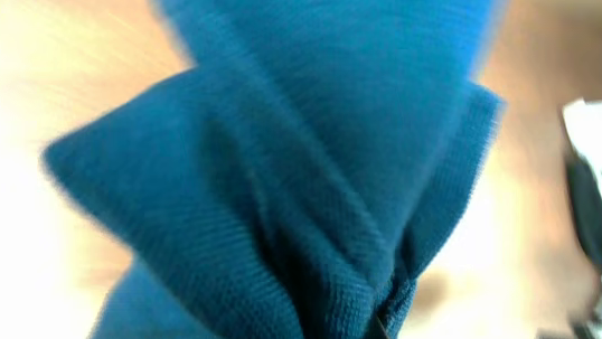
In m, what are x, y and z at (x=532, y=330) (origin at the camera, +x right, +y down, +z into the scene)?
(0.304, 0.212, 0.449)

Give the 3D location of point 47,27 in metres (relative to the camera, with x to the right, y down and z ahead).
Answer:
(-0.173, -0.097, 0.261)

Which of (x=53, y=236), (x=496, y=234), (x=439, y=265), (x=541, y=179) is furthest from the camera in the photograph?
(x=541, y=179)

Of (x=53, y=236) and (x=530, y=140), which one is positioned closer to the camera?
(x=53, y=236)

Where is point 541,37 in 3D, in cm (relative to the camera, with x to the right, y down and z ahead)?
(38.3, -21.1, 55.6)

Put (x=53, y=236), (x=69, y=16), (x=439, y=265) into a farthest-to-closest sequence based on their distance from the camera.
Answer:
(x=439, y=265) → (x=69, y=16) → (x=53, y=236)

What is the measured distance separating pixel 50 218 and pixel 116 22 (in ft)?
0.487

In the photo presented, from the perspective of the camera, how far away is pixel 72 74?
0.865 ft

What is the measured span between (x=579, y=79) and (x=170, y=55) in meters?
0.660

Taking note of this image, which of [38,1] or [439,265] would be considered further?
[439,265]

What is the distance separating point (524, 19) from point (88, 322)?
0.657 m

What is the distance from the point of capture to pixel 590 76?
2.029 ft

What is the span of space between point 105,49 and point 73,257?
14.9cm

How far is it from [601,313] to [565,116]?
1.030 feet

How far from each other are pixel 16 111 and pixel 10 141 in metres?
0.020

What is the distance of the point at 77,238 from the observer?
0.250 meters

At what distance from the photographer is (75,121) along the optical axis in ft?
0.853

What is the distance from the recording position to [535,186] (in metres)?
0.495

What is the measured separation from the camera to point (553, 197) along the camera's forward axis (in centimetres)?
51.3

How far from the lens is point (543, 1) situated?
563 millimetres

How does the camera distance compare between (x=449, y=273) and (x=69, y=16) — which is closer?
(x=69, y=16)

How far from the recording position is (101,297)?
0.251m

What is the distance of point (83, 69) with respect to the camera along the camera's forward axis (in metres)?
0.267
